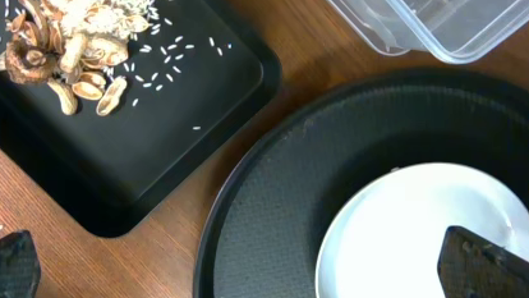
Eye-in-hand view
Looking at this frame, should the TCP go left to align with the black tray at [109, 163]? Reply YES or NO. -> YES.
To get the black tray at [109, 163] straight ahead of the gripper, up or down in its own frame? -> Down.
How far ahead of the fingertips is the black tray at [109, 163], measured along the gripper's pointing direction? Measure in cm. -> 20.9cm.
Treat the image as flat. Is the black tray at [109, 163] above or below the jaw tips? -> Above.
